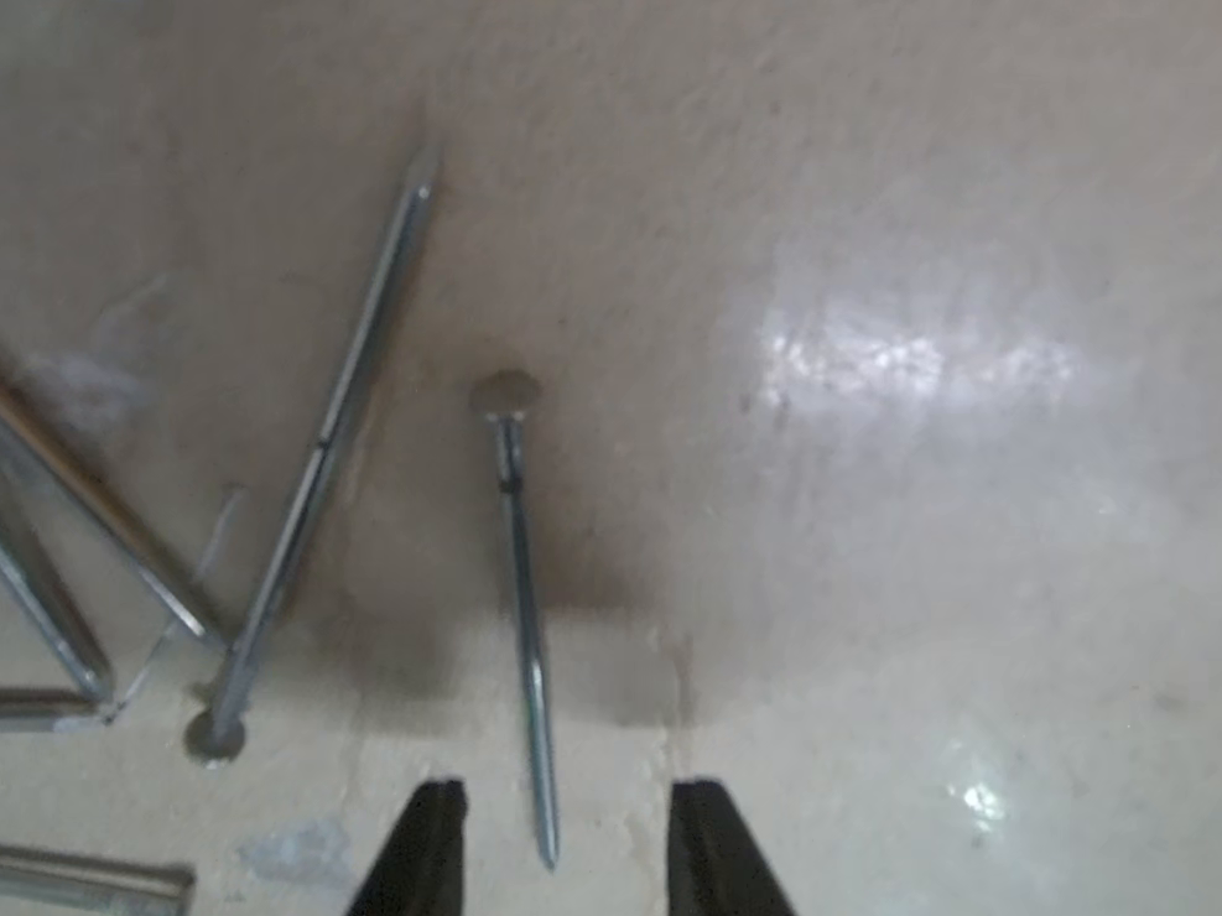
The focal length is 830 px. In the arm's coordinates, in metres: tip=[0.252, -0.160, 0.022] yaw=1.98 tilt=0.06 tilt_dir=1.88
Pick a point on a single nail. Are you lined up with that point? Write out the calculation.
Single nail: pixel (520, 610)
Going straight down, the gripper lands at: (578, 743)
Offset right in the picture: about -0.006 m
Offset up in the picture: about 0.021 m
Picture right, in the arm's axes = (cos(yaw), sin(yaw)) = (cos(1.98), sin(1.98)) = (-0.398, 0.917)
Picture up, in the arm's axes = (-sin(yaw), cos(yaw)) = (-0.917, -0.398)
Move = offset right * picture right + offset up * picture up = -0.006 * (-0.398, 0.917) + 0.021 * (-0.917, -0.398) = (-0.017, -0.014) m
New position = tip + move = (0.252, -0.160) + (-0.017, -0.014) = (0.235, -0.174) m
Length of the move = sqrt((-0.017)^2 + (-0.014)^2) = 0.022 m
Lined up (within 0.02 m)? 0.022 >= 0.02, so no
